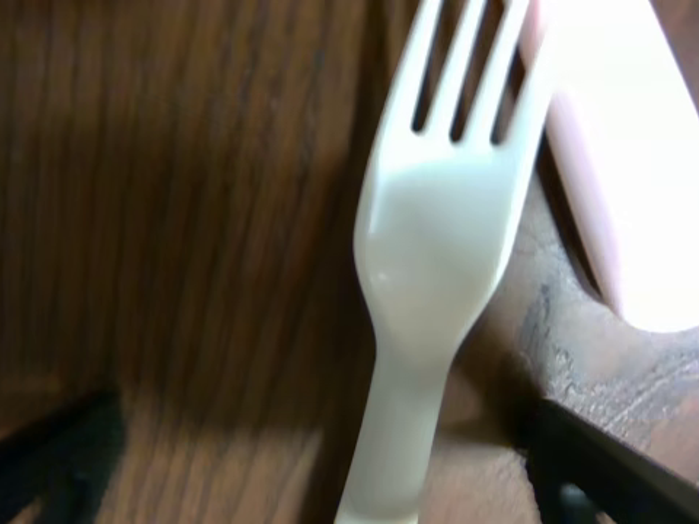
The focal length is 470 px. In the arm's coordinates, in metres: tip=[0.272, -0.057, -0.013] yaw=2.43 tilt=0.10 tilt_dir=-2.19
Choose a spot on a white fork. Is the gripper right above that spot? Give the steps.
White fork: pixel (443, 197)
Where the gripper would land: (319, 426)
Error right in the picture ≈ 0.020 m
Error up in the picture ≈ 0.049 m
Picture right, in the arm's axes = (cos(yaw), sin(yaw)) = (cos(2.43), sin(2.43)) = (-0.757, 0.653)
Picture up, in the arm's axes = (-sin(yaw), cos(yaw)) = (-0.653, -0.757)
Move = error right × picture right + error up × picture up = 0.020 × (-0.757, 0.653) + 0.049 × (-0.653, -0.757) = (-0.047, -0.024) m
Goal = tip + move = (0.272, -0.057) + (-0.047, -0.024) = (0.225, -0.081) m
Distance to move = √((-0.047)² + (-0.024)²) = 0.053 m
Lined up (within 0.02 m)? 0.053 ≥ 0.02, so no
